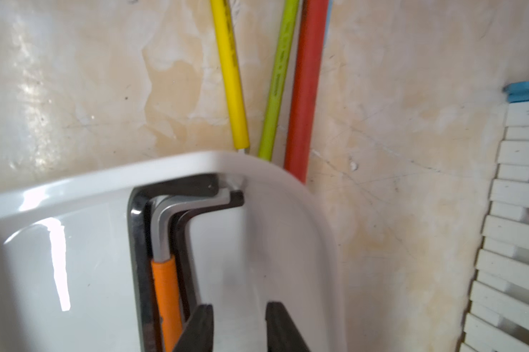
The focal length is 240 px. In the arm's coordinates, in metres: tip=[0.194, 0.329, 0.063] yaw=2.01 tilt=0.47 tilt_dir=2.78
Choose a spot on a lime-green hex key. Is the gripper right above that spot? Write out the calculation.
Lime-green hex key: at (264, 149)
Spot straight below the gripper: (207, 266)
Offset right in the image ≈ 0.034 m
Offset up in the image ≈ 0.065 m
Image right, in the arm's axes = (cos(yaw), sin(yaw)) = (cos(2.01), sin(2.01)) = (-0.425, 0.905)
Image up, in the arm's axes = (-sin(yaw), cos(yaw)) = (-0.905, -0.425)
Move = offset right · image right + offset up · image up = 0.034 · (-0.425, 0.905) + 0.065 · (-0.905, -0.425) = (-0.073, 0.003) m
New position = tip + move = (0.194, 0.329) + (-0.073, 0.003) = (0.121, 0.332) m
Length of the move = √((-0.073)² + 0.003²) = 0.073 m
Lined up (within 0.02 m)? 0.073 ≥ 0.02, so no
